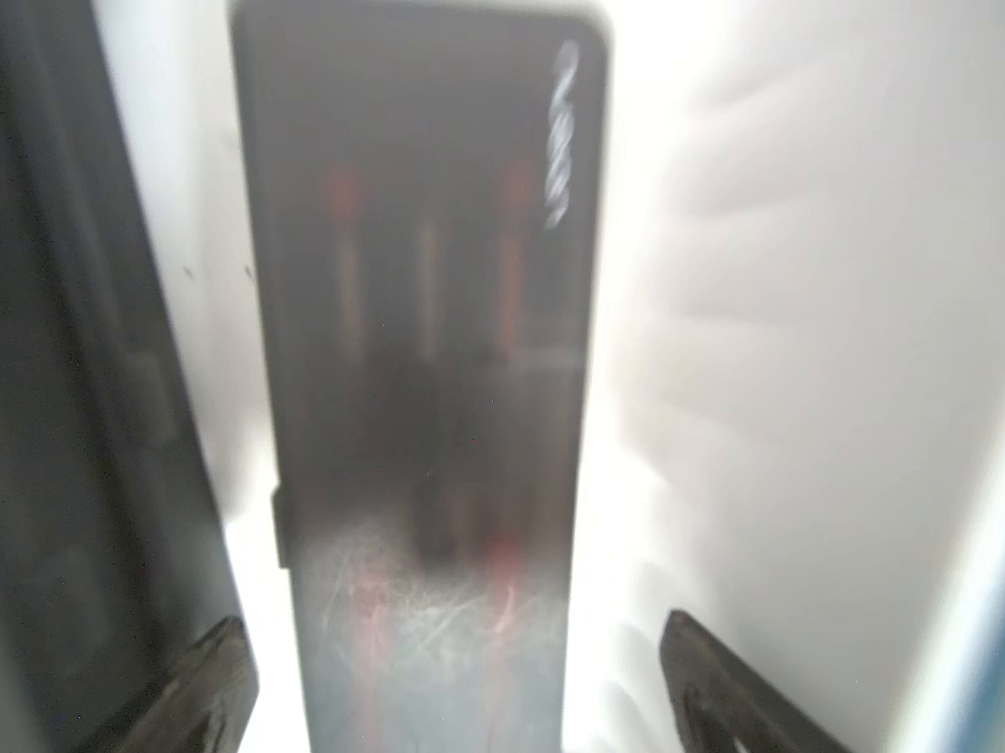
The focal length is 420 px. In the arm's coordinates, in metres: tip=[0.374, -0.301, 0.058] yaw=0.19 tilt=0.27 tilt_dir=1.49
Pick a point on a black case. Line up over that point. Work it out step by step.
Black case: at (426, 293)
Going straight down, the gripper lands at: (451, 541)
Error right in the image ≈ -0.006 m
Error up in the image ≈ 0.068 m
Image right, in the arm's axes = (cos(yaw), sin(yaw)) = (cos(0.19), sin(0.19)) = (0.982, 0.189)
Image up, in the arm's axes = (-sin(yaw), cos(yaw)) = (-0.189, 0.982)
Move = error right * image right + error up * image up = -0.006 * (0.982, 0.189) + 0.068 * (-0.189, 0.982) = (-0.019, 0.066) m
New position = tip + move = (0.374, -0.301) + (-0.019, 0.066) = (0.355, -0.235) m
Distance to move = sqrt((-0.019)^2 + 0.066^2) = 0.069 m
Lined up before moving (within 0.02 m)? 0.069 >= 0.02, so no
